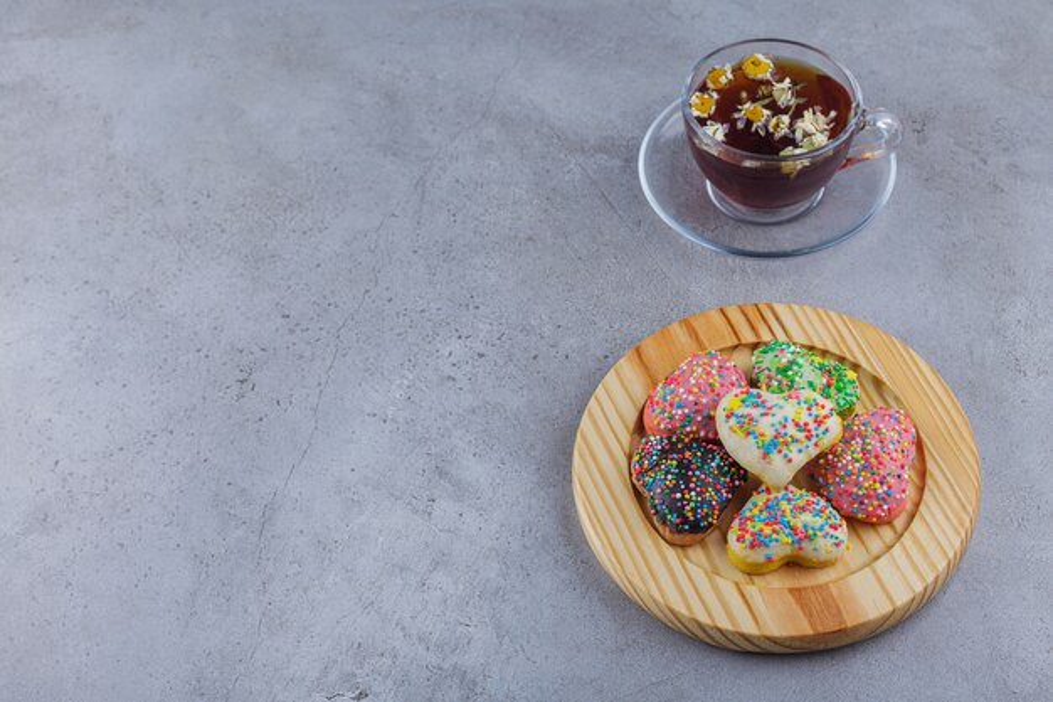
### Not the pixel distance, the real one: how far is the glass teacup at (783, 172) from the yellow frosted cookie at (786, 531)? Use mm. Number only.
206

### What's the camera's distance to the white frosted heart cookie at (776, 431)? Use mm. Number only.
941

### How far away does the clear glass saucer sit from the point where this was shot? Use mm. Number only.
1083

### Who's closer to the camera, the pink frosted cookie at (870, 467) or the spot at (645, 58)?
pink frosted cookie at (870, 467)

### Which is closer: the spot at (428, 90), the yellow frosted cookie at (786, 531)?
yellow frosted cookie at (786, 531)

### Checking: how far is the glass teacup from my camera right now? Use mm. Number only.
1020

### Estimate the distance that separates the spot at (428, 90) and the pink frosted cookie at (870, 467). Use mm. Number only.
394

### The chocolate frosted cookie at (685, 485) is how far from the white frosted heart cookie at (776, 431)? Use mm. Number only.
52

